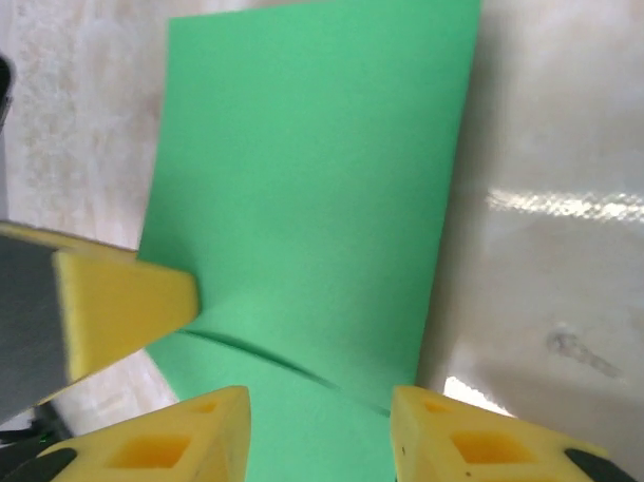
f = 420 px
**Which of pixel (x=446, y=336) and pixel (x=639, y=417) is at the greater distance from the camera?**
Pixel (x=446, y=336) is deeper.

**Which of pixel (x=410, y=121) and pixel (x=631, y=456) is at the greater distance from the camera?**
Pixel (x=410, y=121) is deeper.

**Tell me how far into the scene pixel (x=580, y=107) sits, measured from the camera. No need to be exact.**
Around 8 cm.

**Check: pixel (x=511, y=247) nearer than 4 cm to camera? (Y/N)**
N.

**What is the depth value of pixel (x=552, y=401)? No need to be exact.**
Around 9 cm.

